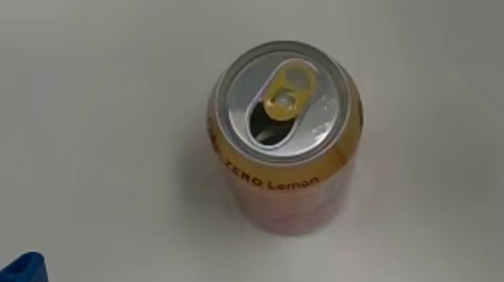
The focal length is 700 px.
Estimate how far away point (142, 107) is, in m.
0.420
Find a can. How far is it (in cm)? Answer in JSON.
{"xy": [288, 137], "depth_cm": 27.8}
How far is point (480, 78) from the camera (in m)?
0.425
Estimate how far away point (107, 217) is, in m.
0.393
